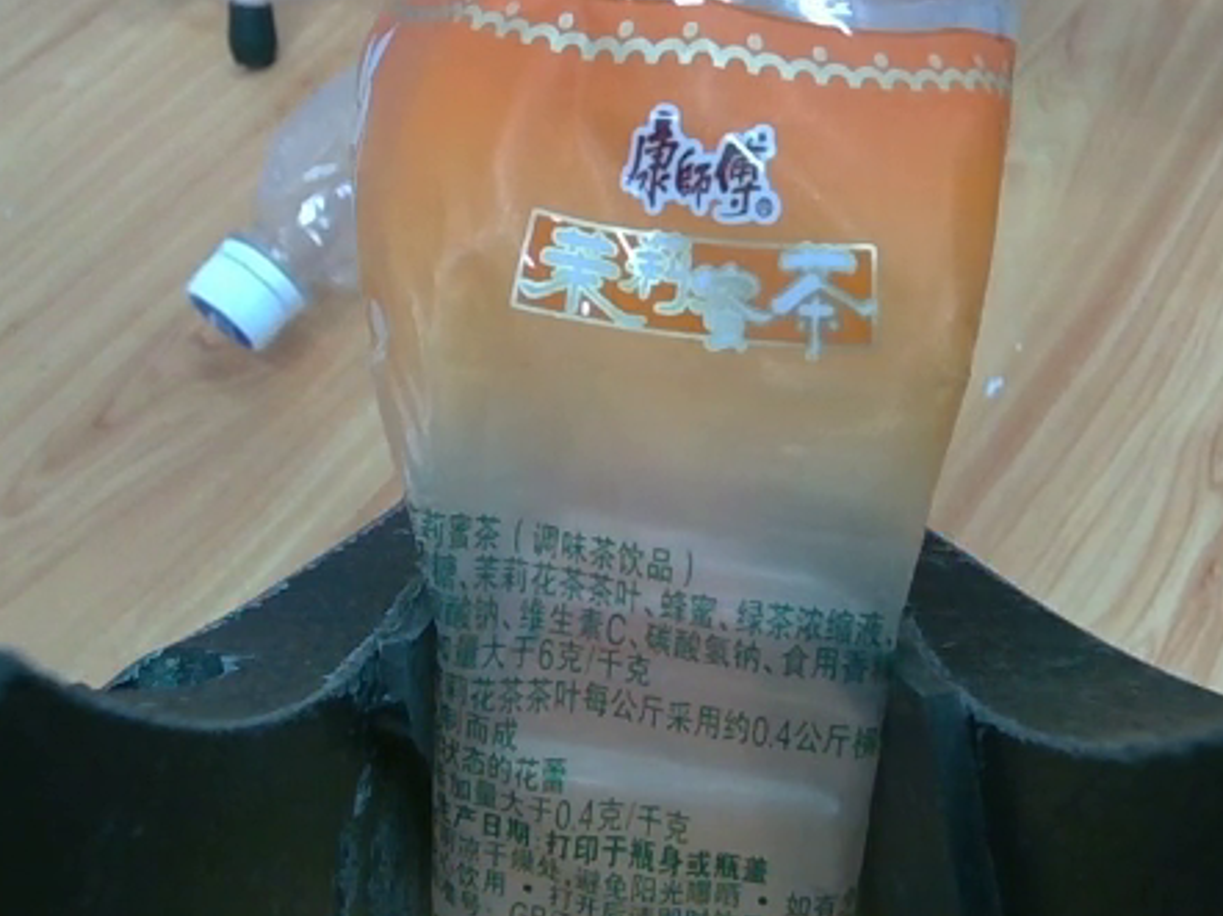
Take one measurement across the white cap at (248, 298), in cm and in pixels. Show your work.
True span ≈ 3.1 cm
Endpoints: (207, 257), (281, 331)
Span in pixels = √((281 − 207)² + (331 − 257)²) = 105 px
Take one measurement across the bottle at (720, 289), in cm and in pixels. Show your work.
True span ≈ 4.1 cm
Endpoints: (363, 263), (981, 309)
Span in pixels = √((981 − 363)² + (309 − 263)²) = 620 px
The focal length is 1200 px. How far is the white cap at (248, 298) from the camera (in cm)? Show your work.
Depth = focal length × true span ÷ span in pixels = 1200 × 3.1 ÷ 105 = 35.4 cm
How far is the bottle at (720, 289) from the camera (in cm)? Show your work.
Depth = focal length × true span ÷ span in pixels = 1200 × 4.1 ÷ 620 = 7.9 cm
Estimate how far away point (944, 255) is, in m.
0.076
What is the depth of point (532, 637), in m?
0.080
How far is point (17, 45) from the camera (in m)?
0.547
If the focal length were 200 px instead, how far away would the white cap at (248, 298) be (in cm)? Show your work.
Depth = focal length × true span ÷ span in pixels = 200 × 3.1 ÷ 105 = 5.9 cm
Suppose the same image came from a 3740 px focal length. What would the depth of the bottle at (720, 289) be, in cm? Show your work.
Depth = focal length × true span ÷ span in pixels = 3740 × 4.1 ÷ 620 = 24.7 cm
